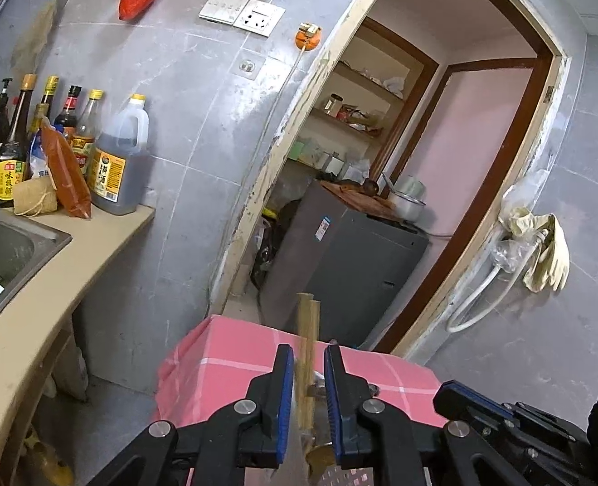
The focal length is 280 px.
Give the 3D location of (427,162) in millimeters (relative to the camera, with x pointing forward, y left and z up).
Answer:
(1500, -756, 499)

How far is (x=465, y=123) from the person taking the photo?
4.106ft

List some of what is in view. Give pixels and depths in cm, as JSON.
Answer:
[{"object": "grey fridge", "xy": [348, 261], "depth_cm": 116.2}, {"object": "pink checked tablecloth", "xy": [230, 360], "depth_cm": 32.3}]

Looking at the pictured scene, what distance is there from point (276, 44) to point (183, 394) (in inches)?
26.07

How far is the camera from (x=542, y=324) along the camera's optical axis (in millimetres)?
574

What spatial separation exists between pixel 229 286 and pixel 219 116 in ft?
1.438

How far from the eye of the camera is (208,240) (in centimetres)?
66.2

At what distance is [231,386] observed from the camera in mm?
288

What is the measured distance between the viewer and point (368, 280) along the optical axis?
4.052 feet

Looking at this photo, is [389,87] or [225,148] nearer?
[225,148]

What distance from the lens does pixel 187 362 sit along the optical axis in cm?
35.9

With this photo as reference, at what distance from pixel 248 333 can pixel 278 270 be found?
3.834 feet

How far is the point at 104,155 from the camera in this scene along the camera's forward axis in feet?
1.482

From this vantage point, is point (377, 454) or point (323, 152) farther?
point (323, 152)

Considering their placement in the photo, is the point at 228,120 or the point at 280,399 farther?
the point at 228,120

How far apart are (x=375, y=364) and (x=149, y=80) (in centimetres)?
73.8

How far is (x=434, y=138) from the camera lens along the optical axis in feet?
4.928

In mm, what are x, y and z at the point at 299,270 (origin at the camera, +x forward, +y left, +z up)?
(1283, -4, -128)
